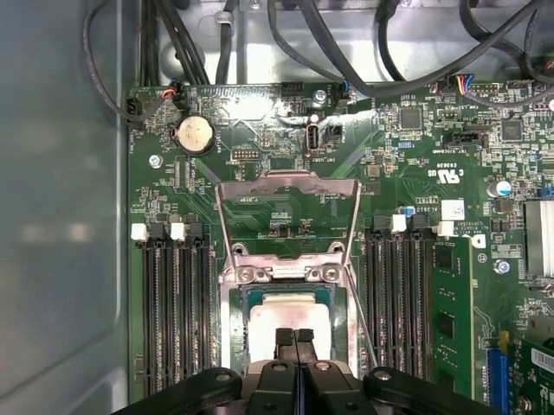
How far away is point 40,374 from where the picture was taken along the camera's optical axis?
125 mm

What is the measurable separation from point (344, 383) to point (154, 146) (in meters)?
0.16

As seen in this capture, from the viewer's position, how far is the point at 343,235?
19.3 cm

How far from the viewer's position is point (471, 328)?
0.16 m

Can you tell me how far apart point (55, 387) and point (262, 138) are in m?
0.15

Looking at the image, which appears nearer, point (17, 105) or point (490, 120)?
point (17, 105)

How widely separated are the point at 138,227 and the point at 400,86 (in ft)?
0.53

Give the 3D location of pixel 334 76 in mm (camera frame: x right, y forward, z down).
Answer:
(30, 171, -67)

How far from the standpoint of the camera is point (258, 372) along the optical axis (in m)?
0.11

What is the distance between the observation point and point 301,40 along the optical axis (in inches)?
8.35

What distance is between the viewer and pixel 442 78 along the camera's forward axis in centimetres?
19.3

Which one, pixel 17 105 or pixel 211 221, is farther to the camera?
pixel 211 221

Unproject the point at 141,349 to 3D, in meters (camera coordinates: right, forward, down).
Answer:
(-0.074, 0.190, 0.077)

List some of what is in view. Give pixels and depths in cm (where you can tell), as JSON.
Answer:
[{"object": "thin wire lever", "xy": [358, 305]}, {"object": "silvery window-framed cpu cover", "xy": [287, 183]}, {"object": "metal case wall", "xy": [61, 215], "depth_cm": 13.8}, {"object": "pale square cpu", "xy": [264, 318], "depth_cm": 18.3}]

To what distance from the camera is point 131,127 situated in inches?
7.69

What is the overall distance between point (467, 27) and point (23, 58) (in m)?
0.21

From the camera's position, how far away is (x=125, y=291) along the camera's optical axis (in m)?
0.19

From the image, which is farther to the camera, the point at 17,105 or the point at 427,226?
the point at 427,226
